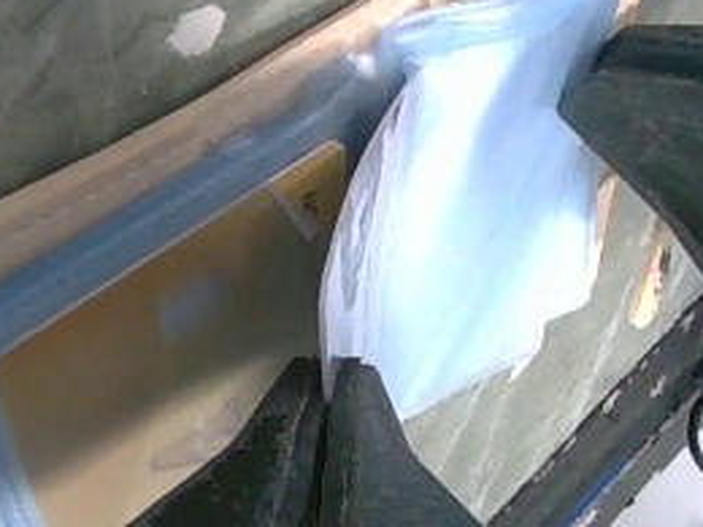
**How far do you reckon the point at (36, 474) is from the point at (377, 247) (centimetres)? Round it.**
6 cm

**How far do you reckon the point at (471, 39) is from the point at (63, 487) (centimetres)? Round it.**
9 cm

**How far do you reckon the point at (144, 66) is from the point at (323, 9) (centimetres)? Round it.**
3 cm

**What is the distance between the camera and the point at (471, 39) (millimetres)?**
157 mm

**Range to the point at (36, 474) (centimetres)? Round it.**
14 cm

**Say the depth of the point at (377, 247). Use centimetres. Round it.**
16 cm

